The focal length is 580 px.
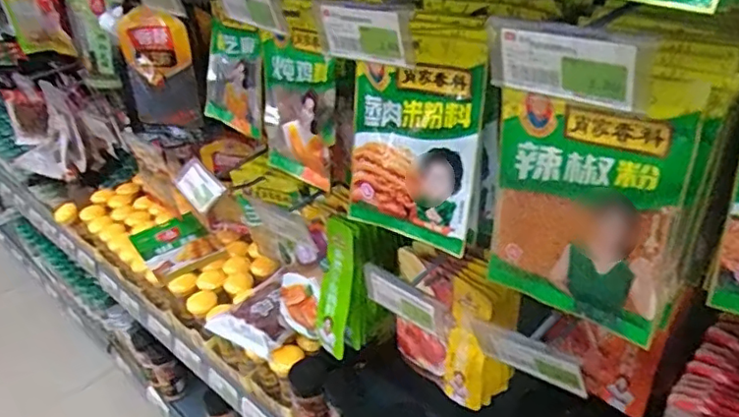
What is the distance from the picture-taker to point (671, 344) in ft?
1.94

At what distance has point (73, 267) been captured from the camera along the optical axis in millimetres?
1382

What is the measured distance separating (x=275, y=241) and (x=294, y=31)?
1.251ft

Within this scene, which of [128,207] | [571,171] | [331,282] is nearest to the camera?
[571,171]

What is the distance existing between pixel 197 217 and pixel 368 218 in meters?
0.62

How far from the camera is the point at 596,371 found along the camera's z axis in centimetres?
63.7

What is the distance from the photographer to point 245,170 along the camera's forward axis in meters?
0.81

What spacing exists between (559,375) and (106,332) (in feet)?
3.71

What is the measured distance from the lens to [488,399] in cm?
66.6

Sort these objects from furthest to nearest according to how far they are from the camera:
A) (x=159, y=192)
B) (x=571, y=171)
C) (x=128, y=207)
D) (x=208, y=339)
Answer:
(x=128, y=207) → (x=159, y=192) → (x=208, y=339) → (x=571, y=171)

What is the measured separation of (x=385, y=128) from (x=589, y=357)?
342 millimetres

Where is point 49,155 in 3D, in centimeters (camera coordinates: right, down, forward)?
(-66.7, -11.0, 121.0)

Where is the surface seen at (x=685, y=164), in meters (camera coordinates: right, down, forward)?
(0.203, -0.028, 0.373)

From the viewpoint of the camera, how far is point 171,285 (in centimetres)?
99.4

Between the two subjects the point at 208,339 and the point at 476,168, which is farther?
the point at 208,339

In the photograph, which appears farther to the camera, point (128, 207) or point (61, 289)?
point (61, 289)

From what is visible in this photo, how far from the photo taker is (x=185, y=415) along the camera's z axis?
1167 millimetres

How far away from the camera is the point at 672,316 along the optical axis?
1.907 feet

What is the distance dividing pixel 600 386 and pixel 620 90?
432 mm

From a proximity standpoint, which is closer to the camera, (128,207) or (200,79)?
(200,79)

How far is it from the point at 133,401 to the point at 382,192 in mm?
961

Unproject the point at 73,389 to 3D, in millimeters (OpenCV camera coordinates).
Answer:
(-738, 452, 1444)

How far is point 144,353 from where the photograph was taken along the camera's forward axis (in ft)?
3.79
